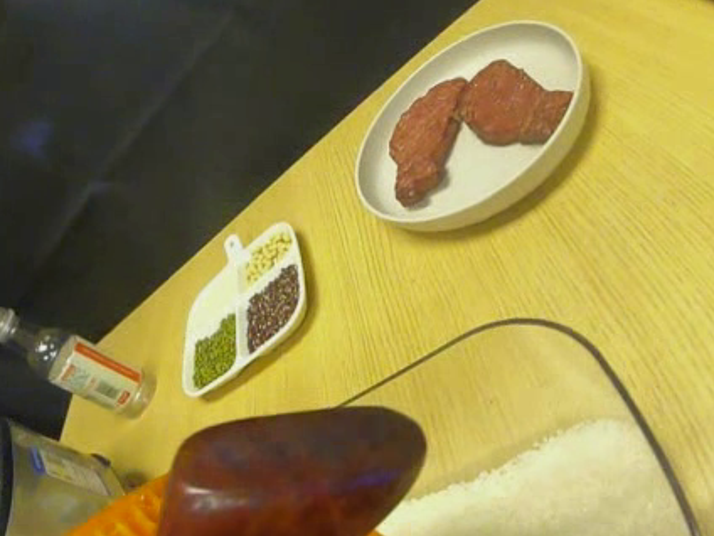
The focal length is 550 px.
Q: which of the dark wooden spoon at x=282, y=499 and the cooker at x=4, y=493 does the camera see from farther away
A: the cooker
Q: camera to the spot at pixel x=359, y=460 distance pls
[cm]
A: 6.8 centimetres
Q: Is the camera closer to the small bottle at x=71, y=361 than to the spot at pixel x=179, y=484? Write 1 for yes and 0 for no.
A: 0
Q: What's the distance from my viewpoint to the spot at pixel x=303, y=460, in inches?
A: 2.6 inches
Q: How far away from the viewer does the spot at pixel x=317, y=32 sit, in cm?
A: 56.5 centimetres
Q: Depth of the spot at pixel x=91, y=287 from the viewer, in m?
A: 0.701 metres
